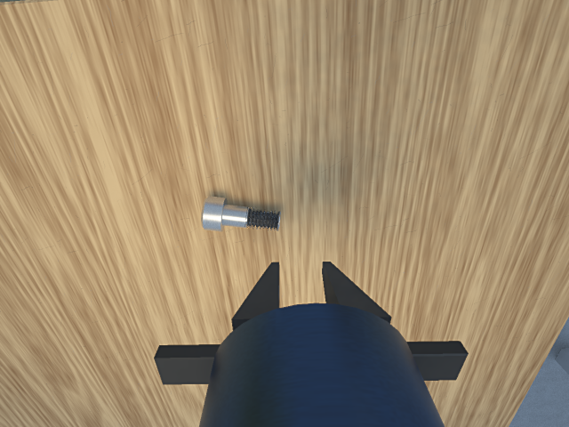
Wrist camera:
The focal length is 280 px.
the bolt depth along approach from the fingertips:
9.8 cm
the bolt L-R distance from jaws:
5.1 cm left
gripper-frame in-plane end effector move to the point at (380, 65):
6.6 cm right, then 9.5 cm up
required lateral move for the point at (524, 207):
right
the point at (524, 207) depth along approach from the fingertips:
11.9 cm
